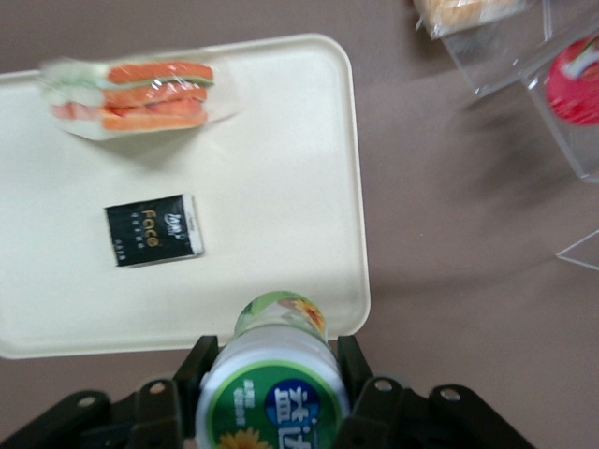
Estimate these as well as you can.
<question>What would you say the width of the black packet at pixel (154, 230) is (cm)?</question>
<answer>Roughly 7.4cm.</answer>
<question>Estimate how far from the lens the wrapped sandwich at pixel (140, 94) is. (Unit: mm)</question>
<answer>I'd say 251mm.</answer>
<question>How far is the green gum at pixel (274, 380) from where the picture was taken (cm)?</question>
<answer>The camera is 11.7cm from the green gum at pixel (274, 380).</answer>
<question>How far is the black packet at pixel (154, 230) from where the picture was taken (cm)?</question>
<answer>Around 31.0cm.</answer>
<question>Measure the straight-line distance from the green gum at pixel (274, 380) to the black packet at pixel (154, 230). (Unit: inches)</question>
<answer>I get 9.1in.</answer>
